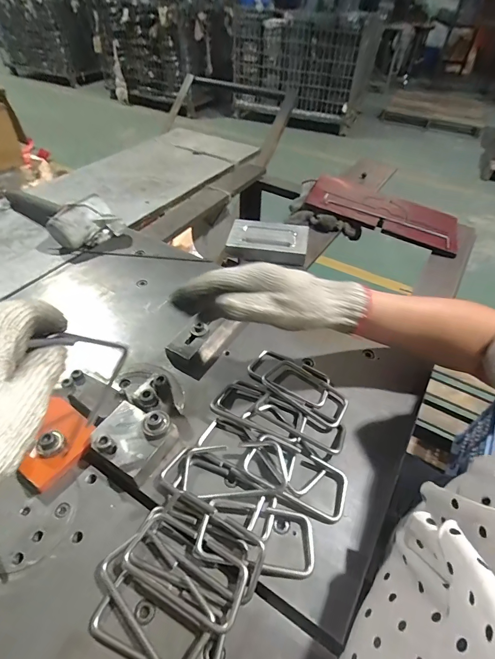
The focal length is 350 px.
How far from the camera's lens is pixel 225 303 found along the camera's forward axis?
12.09 inches

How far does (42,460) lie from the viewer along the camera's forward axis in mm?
362

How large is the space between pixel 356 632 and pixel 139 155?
3.655 feet

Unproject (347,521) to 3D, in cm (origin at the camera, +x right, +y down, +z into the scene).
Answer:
(9.7, 18.7, 34.1)

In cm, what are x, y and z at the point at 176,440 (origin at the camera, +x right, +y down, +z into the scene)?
(-7.9, 12.4, 39.3)

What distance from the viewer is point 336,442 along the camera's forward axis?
39.8 cm

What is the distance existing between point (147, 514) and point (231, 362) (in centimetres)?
20.3

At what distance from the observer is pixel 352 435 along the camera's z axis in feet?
1.317

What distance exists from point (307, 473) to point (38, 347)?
0.924ft

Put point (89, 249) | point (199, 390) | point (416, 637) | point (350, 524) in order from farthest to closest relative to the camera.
point (89, 249) > point (199, 390) > point (350, 524) > point (416, 637)

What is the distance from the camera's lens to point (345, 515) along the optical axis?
0.344 meters

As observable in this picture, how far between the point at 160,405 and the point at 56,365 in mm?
166

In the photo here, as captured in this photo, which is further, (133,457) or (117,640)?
(133,457)

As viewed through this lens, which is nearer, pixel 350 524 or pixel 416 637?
pixel 416 637

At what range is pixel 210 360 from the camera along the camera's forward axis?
1.550 ft

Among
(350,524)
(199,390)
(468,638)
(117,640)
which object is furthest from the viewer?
(199,390)

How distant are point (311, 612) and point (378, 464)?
0.154 m

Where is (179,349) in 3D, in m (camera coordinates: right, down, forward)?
(-0.089, 0.027, 0.458)

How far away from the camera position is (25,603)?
0.293 metres

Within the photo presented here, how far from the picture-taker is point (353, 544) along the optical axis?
327 mm

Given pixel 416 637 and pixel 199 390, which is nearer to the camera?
pixel 416 637

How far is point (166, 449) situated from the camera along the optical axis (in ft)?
1.267

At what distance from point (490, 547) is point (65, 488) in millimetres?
370
